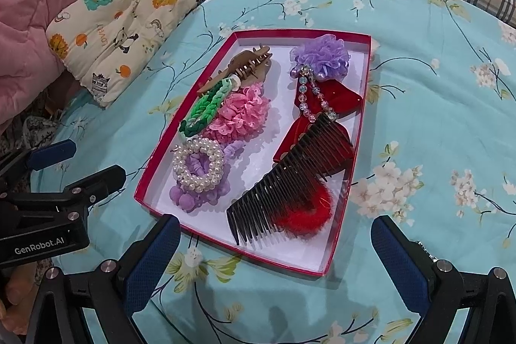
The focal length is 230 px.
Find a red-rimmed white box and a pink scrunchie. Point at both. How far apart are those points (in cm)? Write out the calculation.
Red-rimmed white box: at (310, 254), depth ≈ 18.4 cm
Pink scrunchie: at (241, 117), depth ≈ 24.1 cm
Offset in the image plane ≈ 13.9 cm
Depth offset = 24.1 − 18.4 = 5.7 cm
Straight-line distance = √(offset in the image plane² + depth offset²) = √(13.9² + 5.7²) = 15.0 cm
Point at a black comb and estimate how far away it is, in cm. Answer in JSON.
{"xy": [321, 153], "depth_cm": 18.6}
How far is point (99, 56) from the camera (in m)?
0.338
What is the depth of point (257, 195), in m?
0.204
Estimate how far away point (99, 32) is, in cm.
32.6
